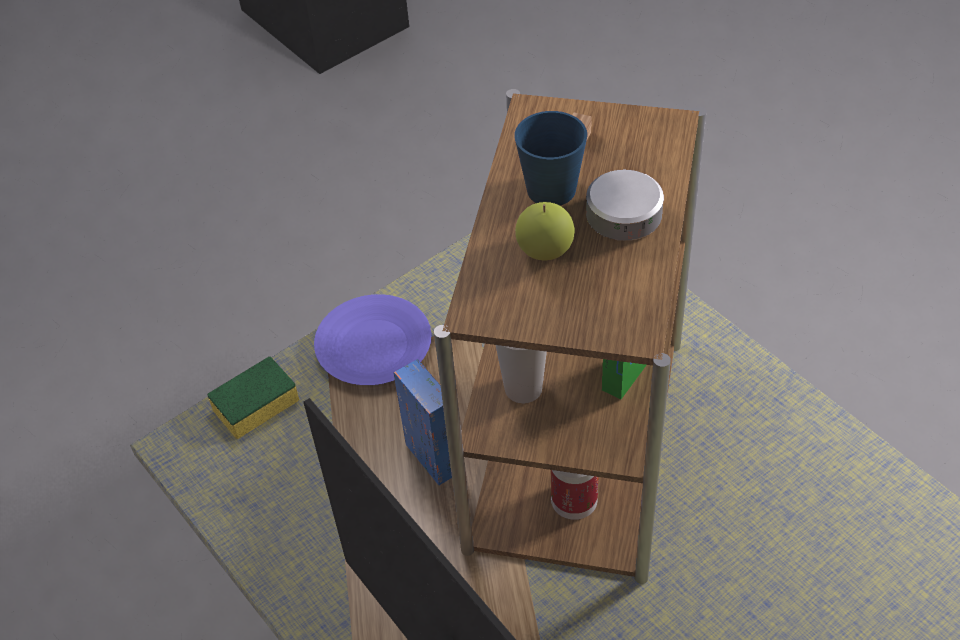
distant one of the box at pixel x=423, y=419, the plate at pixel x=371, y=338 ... The plate
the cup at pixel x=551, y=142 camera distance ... 1.42 m
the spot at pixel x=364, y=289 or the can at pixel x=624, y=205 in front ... The can at pixel x=624, y=205
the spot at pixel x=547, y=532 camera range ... 1.65 m
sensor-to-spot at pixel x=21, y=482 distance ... 2.53 m
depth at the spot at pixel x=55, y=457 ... 2.56 m
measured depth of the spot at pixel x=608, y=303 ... 1.32 m
